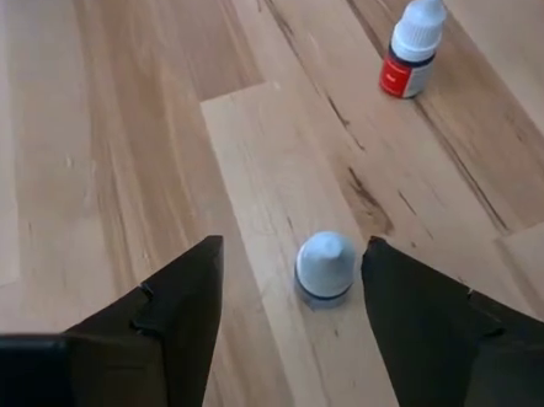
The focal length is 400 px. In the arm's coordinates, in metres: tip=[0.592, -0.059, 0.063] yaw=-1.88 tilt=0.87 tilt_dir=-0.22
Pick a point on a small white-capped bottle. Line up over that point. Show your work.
Small white-capped bottle: at (323, 267)
Spot straight below the gripper: (303, 275)
Error right in the picture: about 0.006 m
Error up in the picture: about 0.001 m
Picture right, in the arm's axes = (cos(yaw), sin(yaw)) = (cos(-1.88), sin(-1.88)) = (-0.304, -0.953)
Picture up, in the arm's axes = (-sin(yaw), cos(yaw)) = (0.953, -0.304)
Move = error right * picture right + error up * picture up = 0.006 * (-0.304, -0.953) + 0.001 * (0.953, -0.304) = (-0.001, -0.006) m
New position = tip + move = (0.592, -0.059) + (-0.001, -0.006) = (0.591, -0.065) m
Distance to move = sqrt((-0.001)^2 + (-0.006)^2) = 0.006 m
Lined up before moving (within 0.02 m)? 0.006 < 0.02, so yes
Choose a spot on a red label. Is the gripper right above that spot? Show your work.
Red label: at (395, 79)
Spot straight below the gripper: (303, 275)
Error right in the picture: about 0.042 m
Error up in the picture: about 0.084 m
Picture right, in the arm's axes = (cos(yaw), sin(yaw)) = (cos(-1.88), sin(-1.88)) = (-0.304, -0.953)
Picture up, in the arm's axes = (-sin(yaw), cos(yaw)) = (0.953, -0.304)
Move = error right * picture right + error up * picture up = 0.042 * (-0.304, -0.953) + 0.084 * (0.953, -0.304) = (0.067, -0.066) m
New position = tip + move = (0.592, -0.059) + (0.067, -0.066) = (0.659, -0.125) m
Distance to move = sqrt(0.067^2 + (-0.066)^2) = 0.094 m
Lined up (within 0.02 m)? 0.094 >= 0.02, so no
